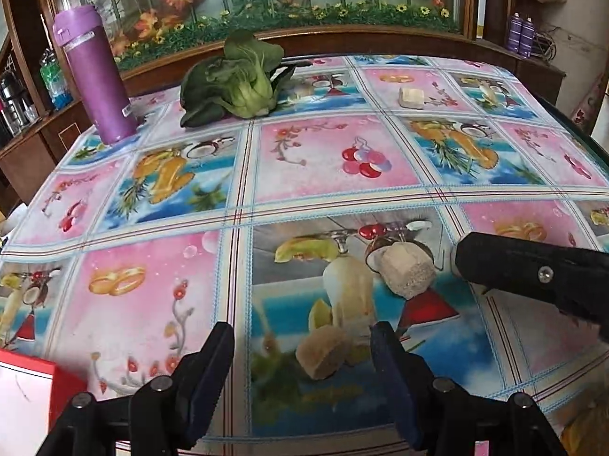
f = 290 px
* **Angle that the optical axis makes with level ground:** 47°
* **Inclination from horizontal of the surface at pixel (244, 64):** 60°
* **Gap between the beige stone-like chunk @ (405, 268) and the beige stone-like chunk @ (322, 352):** 29mm
